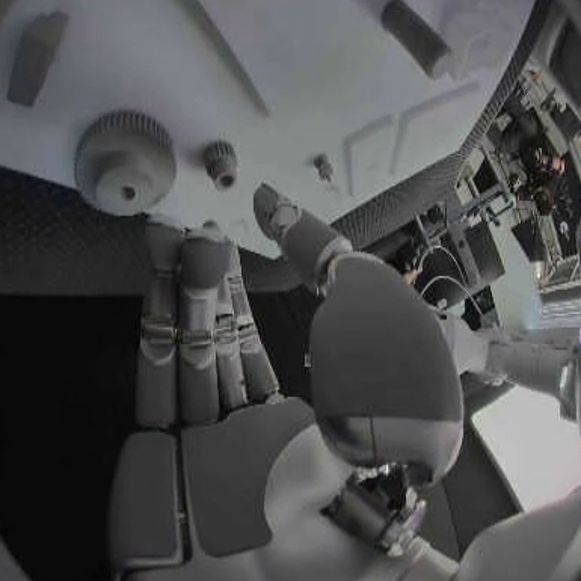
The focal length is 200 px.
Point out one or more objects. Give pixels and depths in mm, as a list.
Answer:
- small gear (218, 162): 112 mm
- large gear (124, 162): 72 mm

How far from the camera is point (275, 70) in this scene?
0.265 feet

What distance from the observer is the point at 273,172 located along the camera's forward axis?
0.547 ft

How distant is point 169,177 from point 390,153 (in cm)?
22.1

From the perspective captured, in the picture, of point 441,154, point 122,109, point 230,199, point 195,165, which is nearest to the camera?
point 122,109

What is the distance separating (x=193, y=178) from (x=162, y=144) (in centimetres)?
4.9

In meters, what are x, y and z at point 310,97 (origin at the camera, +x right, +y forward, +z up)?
(0.013, 0.106, 0.097)

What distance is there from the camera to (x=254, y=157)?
0.462ft

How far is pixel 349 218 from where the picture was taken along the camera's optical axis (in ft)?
1.171

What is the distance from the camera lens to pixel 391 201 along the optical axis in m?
0.372

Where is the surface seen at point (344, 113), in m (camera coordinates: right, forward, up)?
(0.043, 0.131, 0.108)

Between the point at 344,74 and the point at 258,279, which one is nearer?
the point at 344,74

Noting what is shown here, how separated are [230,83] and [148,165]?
0.180 feet

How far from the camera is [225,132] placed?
0.110m

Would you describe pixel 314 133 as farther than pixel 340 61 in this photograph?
Yes

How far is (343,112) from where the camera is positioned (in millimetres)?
129

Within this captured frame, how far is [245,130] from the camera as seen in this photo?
0.379 feet

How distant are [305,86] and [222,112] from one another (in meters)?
0.050
